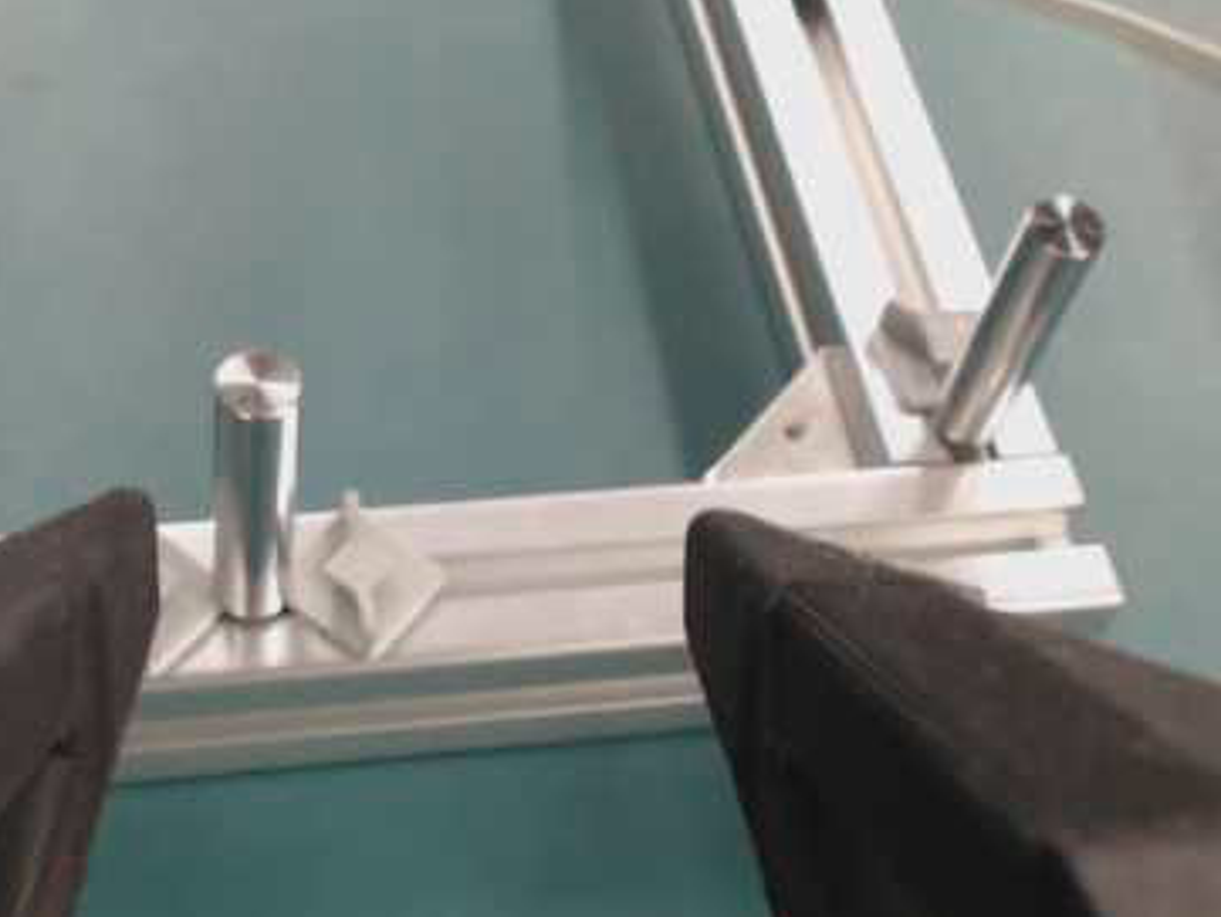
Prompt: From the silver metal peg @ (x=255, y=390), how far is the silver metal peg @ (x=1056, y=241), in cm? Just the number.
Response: 12.3

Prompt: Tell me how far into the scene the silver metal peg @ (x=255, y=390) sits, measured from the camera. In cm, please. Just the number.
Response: 29.1

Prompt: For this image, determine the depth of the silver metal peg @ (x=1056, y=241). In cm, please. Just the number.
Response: 32.0

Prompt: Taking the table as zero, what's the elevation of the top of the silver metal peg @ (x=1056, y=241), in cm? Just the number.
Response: 8.3

